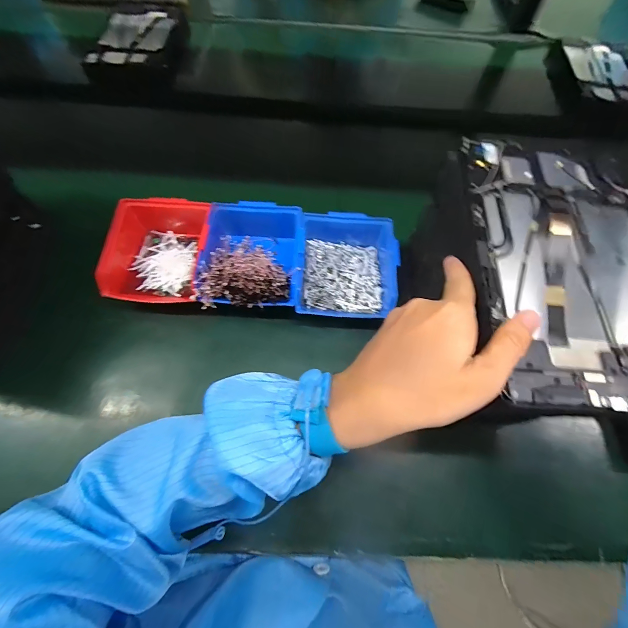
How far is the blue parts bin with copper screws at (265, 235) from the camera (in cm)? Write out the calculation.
Edge pixels: (199, 256), (297, 256)
Physical size ~ 13.4 cm
Size in pixels = 297 - 199 = 98 px
Focal length ~ 310 px
Distance = focal length * physical size / size in pixels = 310 * 13.4 / 98 = 42.4 cm
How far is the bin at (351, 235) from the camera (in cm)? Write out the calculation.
Edge pixels: (347, 212), (347, 318)
Physical size ~ 14.2 cm
Size in pixels = 318 - 212 = 106 px
Distance = focal length * physical size / size in pixels = 310 * 14.2 / 106 = 41.5 cm
